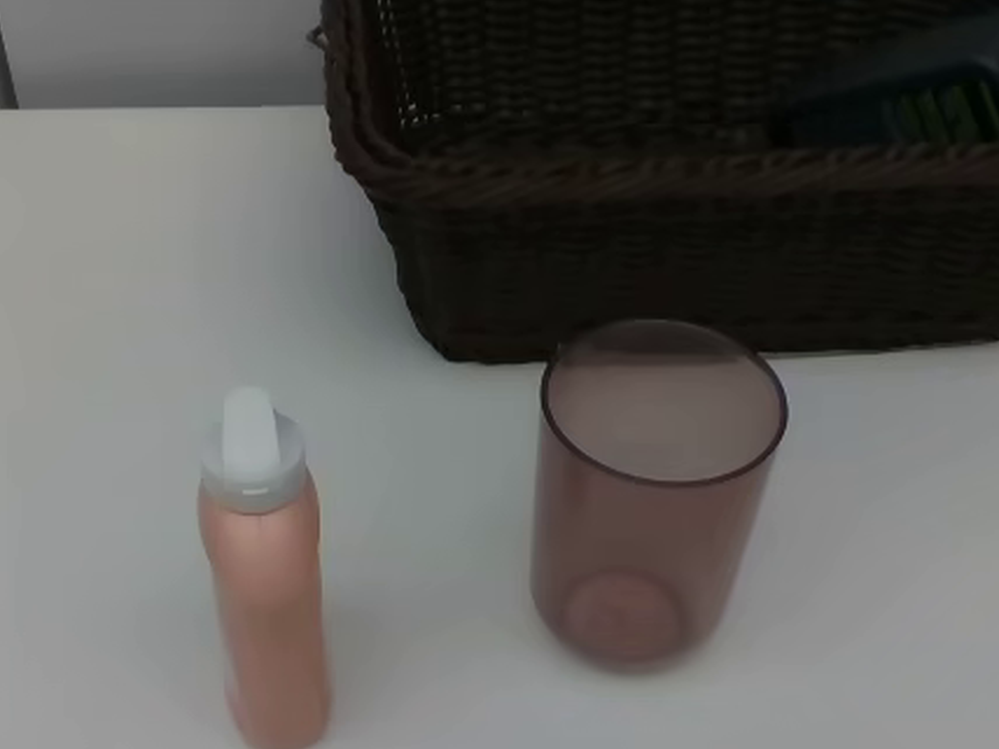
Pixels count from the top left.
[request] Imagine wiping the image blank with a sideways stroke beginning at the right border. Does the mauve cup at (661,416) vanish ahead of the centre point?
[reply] yes
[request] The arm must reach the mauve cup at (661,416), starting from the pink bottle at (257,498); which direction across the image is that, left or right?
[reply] right
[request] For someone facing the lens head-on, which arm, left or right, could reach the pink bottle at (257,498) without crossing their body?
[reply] right
